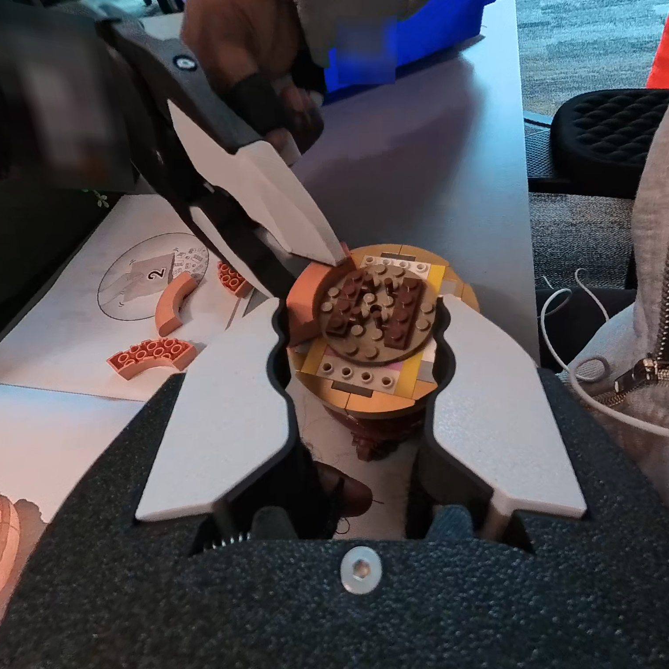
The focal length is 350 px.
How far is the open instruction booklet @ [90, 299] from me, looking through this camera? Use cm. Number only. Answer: 28.8
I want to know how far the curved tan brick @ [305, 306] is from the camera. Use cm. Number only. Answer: 14.4
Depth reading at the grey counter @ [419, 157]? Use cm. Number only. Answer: 29.7
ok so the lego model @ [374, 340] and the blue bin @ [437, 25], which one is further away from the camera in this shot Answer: blue bin
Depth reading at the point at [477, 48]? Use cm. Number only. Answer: 37.3
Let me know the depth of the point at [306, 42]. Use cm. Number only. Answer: 19.6
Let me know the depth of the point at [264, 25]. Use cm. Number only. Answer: 17.2
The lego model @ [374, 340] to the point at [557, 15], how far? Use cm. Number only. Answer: 254.7
